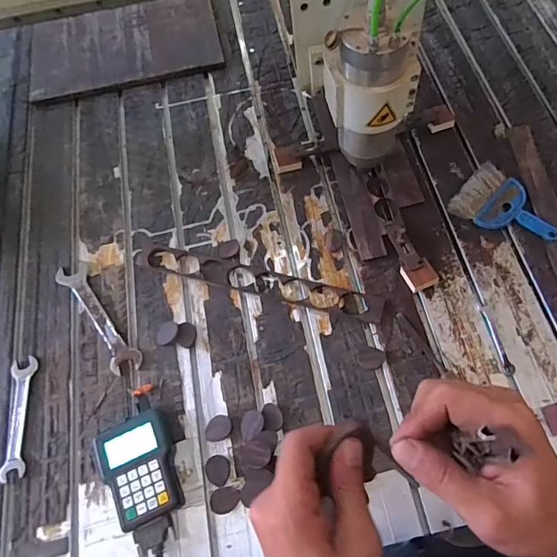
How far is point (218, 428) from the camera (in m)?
0.68
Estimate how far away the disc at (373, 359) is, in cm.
71.7
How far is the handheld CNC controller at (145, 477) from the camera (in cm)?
65.6
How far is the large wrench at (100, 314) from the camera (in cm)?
77.8
